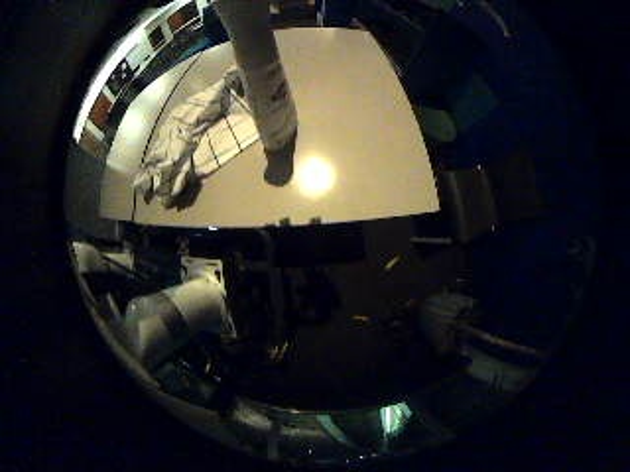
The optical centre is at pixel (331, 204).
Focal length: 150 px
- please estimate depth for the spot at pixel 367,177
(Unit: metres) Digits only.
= 0.277
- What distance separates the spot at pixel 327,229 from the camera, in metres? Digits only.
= 1.057
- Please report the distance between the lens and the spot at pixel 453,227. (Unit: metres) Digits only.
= 0.696
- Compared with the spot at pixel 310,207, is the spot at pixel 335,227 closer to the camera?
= No
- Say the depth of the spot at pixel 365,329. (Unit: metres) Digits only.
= 0.945
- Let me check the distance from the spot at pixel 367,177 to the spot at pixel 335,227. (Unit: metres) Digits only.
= 0.826
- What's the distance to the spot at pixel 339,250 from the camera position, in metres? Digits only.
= 1.045
